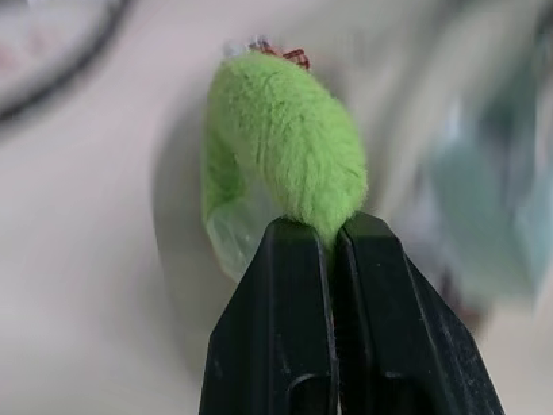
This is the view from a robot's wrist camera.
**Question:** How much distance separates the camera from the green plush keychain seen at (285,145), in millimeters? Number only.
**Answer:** 90

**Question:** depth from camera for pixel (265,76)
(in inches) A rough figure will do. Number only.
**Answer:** 4

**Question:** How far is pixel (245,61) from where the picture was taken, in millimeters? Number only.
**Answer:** 103

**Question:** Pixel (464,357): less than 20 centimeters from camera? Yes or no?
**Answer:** Yes

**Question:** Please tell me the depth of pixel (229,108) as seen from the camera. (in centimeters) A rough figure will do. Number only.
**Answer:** 10

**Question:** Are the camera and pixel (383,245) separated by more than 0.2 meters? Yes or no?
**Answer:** No

